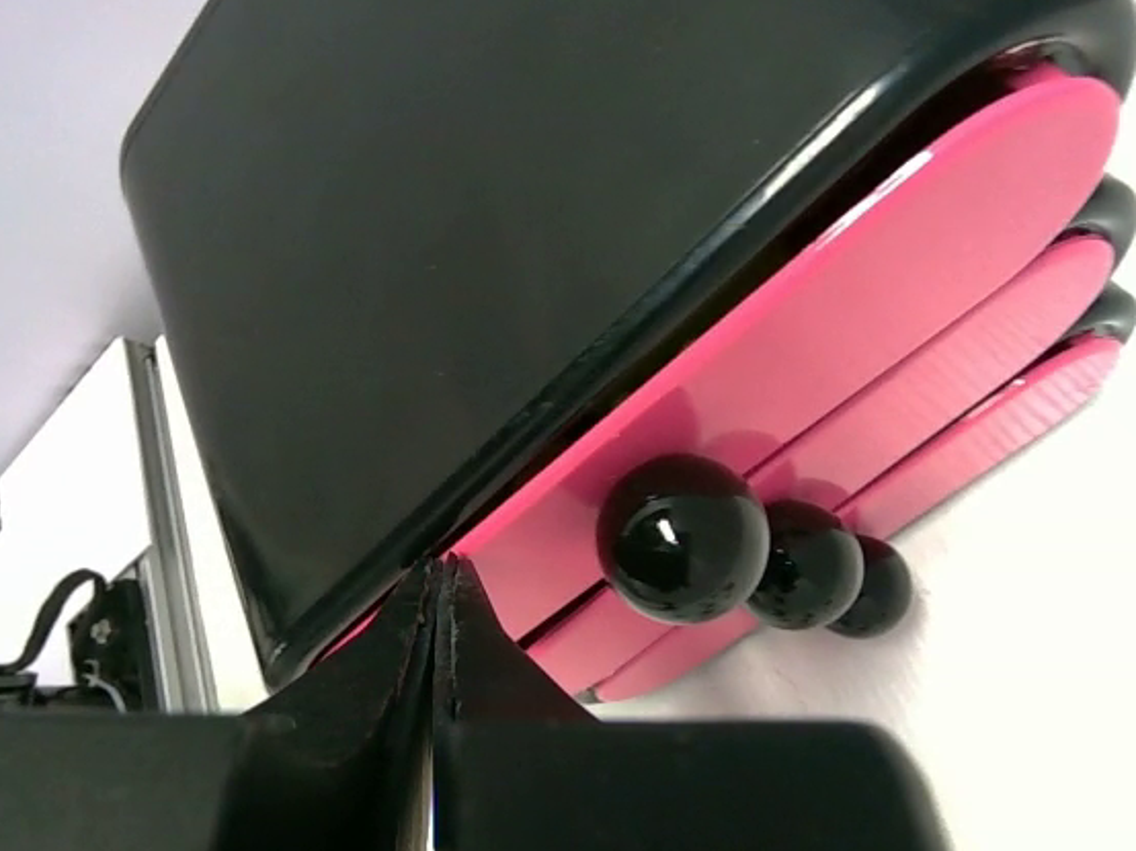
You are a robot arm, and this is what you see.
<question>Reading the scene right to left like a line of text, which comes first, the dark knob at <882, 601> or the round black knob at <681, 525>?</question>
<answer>the dark knob</answer>
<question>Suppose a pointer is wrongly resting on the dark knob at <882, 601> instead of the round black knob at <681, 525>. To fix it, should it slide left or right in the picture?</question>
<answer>left</answer>
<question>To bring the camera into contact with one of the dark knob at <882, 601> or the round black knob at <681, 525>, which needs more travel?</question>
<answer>the dark knob</answer>
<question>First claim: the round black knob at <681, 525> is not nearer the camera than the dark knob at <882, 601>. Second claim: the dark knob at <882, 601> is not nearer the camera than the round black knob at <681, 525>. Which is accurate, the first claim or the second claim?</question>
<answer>the second claim</answer>
